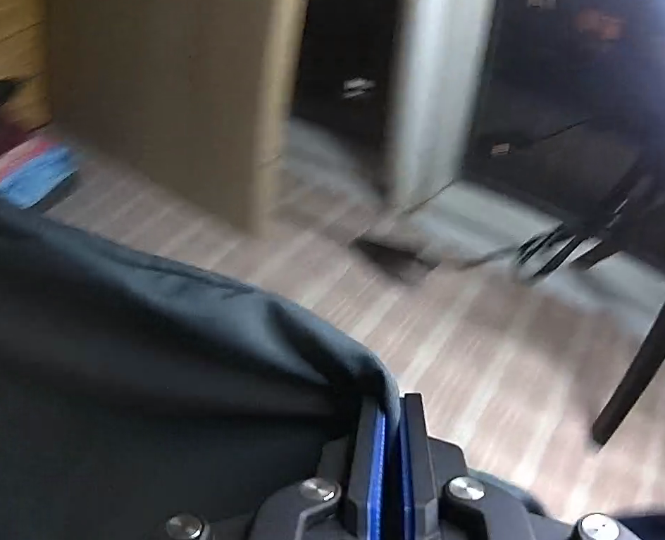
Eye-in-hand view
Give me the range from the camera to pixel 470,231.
361 mm
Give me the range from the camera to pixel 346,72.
354 mm
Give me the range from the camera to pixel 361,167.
407 mm
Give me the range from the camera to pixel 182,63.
277 mm
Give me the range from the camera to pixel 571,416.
257 mm
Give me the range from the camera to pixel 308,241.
382 mm
